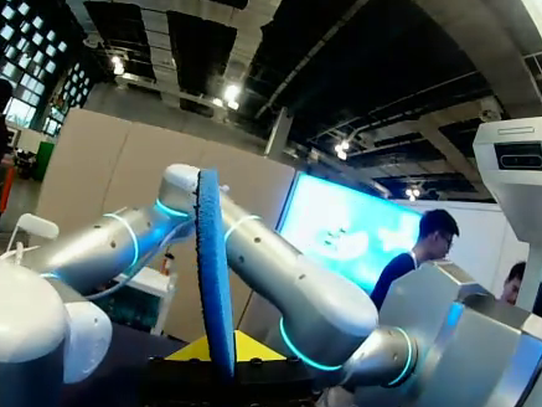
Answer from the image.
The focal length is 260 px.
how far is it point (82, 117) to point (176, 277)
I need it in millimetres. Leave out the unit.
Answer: 1824
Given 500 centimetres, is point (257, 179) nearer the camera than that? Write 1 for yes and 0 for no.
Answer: 1
